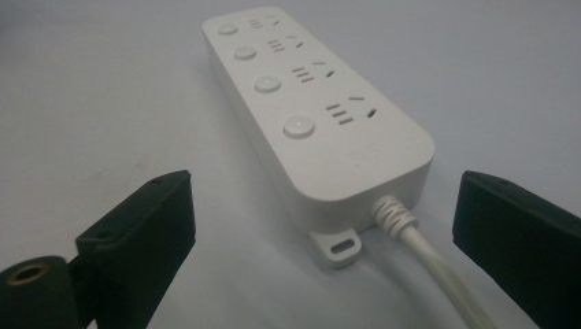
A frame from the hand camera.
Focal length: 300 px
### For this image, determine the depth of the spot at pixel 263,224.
14.4 centimetres

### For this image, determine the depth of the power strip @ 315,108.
15.1 centimetres

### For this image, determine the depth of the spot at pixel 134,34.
30.0 centimetres

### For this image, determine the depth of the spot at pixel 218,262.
13.2 centimetres

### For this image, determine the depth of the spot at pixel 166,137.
19.1 centimetres

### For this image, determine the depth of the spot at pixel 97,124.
20.3 centimetres

